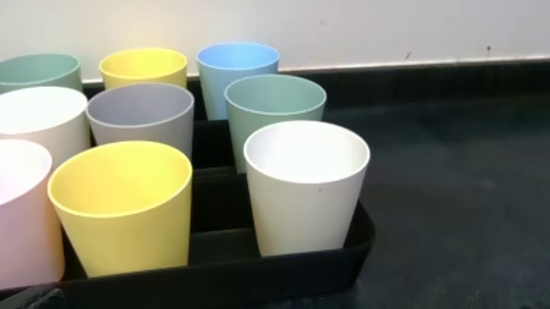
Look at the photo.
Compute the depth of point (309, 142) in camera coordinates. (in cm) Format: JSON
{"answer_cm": 30.8}
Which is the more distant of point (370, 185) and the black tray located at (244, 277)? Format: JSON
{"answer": "point (370, 185)"}
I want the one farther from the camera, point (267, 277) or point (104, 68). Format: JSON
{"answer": "point (104, 68)"}
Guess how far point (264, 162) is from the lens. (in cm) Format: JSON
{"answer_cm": 30.2}
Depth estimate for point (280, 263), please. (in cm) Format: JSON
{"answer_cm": 27.0}
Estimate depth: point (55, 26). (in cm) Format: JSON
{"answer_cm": 45.5}
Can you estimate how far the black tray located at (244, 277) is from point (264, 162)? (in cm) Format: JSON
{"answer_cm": 7.5}
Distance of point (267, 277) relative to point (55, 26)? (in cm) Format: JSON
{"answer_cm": 33.9}
